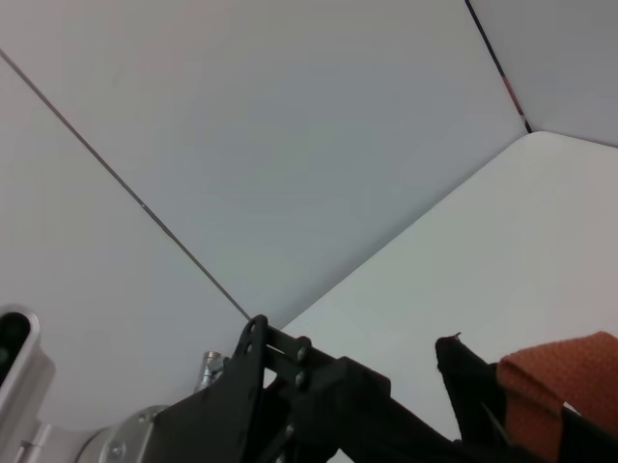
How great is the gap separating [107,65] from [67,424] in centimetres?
39.3

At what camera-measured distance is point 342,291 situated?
0.65m

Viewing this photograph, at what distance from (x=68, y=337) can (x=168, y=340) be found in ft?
0.34

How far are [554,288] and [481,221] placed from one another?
0.14m

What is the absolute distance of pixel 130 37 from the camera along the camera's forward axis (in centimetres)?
52.8

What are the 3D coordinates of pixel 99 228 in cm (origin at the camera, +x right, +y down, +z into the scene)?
(-21.3, -0.5, 58.2)

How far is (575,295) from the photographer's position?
46.2 cm

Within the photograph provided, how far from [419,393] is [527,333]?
0.321 ft

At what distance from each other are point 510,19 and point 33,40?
0.45m

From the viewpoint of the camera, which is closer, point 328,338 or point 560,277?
point 560,277

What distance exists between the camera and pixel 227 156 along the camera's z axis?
1.958 feet

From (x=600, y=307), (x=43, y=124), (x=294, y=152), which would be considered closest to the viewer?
(x=600, y=307)

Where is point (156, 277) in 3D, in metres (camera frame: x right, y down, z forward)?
(-0.168, 0.047, 0.620)

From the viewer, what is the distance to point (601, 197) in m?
0.53

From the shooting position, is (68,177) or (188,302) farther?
(188,302)

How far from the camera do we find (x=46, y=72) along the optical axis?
0.52 m

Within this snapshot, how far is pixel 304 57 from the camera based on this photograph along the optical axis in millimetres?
585

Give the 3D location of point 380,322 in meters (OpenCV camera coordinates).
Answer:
(0.064, 0.088, 0.574)

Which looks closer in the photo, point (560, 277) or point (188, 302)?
point (560, 277)

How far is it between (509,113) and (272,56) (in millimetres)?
291

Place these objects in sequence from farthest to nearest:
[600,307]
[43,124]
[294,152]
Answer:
[294,152] → [43,124] → [600,307]

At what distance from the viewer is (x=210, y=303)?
0.65 meters

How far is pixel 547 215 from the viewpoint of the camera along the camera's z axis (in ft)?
1.81
